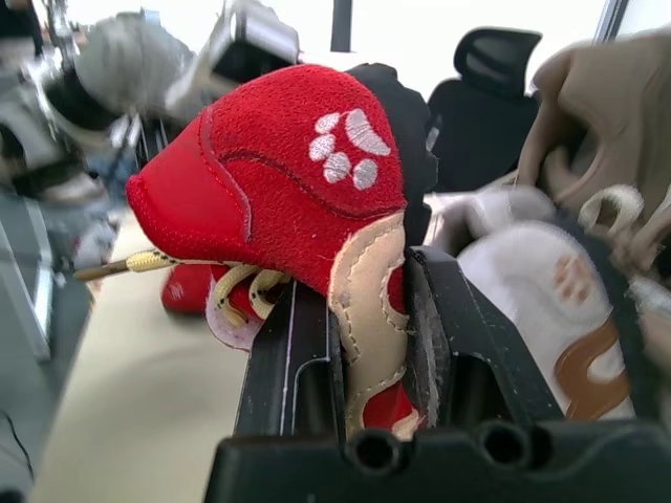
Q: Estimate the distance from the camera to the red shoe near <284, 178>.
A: 7.6cm
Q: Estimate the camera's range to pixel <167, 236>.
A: 8.1cm
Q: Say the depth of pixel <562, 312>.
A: 13.7cm
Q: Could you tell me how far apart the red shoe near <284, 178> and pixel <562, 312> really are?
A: 11.1cm
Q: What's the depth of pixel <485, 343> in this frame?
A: 6.4cm
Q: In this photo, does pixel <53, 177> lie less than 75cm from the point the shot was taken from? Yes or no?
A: Yes
